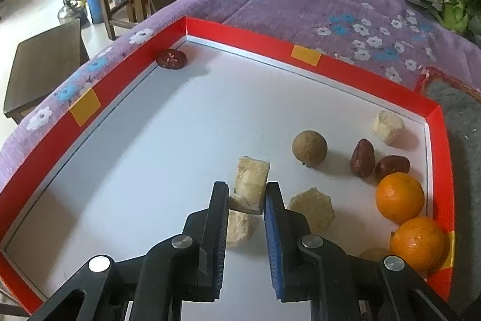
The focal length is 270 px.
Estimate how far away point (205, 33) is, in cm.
24.6
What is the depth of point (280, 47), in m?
0.23
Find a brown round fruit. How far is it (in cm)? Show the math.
Position in the image: (309, 146)
Opposite edges: (299, 160), (320, 135)
Size in pixels = sqrt((320 - 299)**2 + (160 - 135)**2) = 33 px
Physical size ~ 2.0 cm
Depth = focal length * physical size / size in pixels = 270 * 2.0 / 33 = 16.4 cm
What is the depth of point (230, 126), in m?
0.19
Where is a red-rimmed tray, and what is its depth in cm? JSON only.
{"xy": [115, 180], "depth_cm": 15.5}
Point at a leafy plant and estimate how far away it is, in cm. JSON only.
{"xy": [457, 5], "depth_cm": 32.0}
